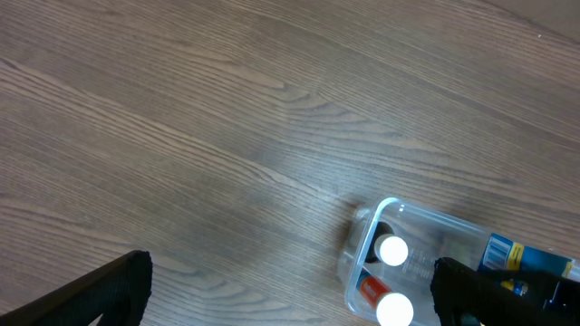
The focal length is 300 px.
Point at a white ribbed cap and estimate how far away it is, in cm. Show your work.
Location: (395, 306)
Edges: (376, 309), (412, 309)
Span in the image = 412 − 376 = 36 px
True span ≈ 3.4 cm
Distance from the camera = focal length × true span ÷ span in the image = 300 × 3.4 ÷ 36 = 28.3 cm
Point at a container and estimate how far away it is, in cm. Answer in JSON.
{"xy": [439, 235], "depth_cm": 42.2}
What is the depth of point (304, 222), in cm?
40.7
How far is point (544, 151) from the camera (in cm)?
44.9
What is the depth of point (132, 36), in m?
0.411
